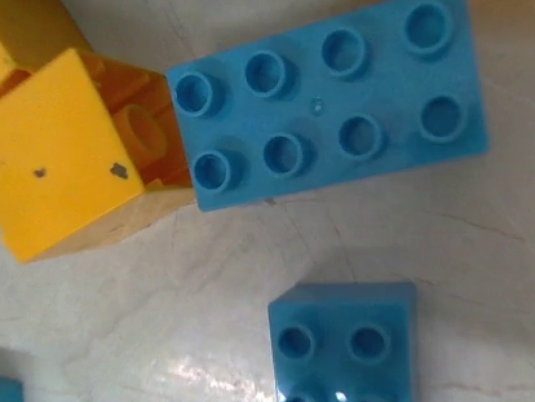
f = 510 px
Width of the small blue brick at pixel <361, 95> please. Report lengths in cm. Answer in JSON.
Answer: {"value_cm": 3.1}
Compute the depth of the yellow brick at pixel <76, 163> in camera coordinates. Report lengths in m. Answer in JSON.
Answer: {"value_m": 0.104}
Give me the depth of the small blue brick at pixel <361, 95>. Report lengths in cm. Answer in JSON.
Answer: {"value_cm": 9.9}
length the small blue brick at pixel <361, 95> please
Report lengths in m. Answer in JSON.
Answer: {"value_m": 0.062}
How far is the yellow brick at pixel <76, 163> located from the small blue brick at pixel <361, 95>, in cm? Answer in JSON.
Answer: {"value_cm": 6.0}
